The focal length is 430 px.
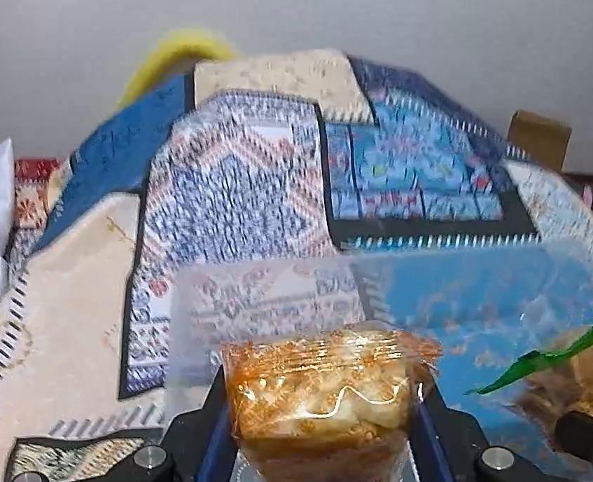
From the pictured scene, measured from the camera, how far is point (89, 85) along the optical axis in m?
1.170

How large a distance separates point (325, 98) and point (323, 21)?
2.727 ft

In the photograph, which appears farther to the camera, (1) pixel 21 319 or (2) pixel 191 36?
(2) pixel 191 36

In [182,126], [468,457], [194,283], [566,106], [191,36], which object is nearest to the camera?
[468,457]

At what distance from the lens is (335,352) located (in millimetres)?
96

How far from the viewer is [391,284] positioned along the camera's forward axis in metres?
0.306

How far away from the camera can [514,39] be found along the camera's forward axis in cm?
120.7

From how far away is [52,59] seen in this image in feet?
3.575

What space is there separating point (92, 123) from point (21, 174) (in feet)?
2.179

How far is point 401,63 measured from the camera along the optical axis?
125.4 centimetres

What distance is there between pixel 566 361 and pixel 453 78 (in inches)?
53.18

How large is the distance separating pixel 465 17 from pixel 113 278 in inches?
51.40

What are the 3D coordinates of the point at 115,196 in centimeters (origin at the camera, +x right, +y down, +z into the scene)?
(-16.1, -4.1, 35.8)

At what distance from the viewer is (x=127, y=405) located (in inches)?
9.44

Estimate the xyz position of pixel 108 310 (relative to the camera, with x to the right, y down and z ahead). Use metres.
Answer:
(-0.141, 0.049, 0.296)

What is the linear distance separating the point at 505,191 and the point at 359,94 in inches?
8.10

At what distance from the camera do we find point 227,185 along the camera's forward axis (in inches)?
15.44

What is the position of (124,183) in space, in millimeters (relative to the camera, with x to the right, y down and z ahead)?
(-157, -54, 371)

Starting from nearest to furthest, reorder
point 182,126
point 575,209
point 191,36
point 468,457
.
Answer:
point 468,457, point 182,126, point 575,209, point 191,36

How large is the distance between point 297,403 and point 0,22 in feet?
4.805

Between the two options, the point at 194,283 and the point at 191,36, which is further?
the point at 191,36

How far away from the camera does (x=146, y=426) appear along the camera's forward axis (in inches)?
8.77

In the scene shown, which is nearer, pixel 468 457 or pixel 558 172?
pixel 468 457
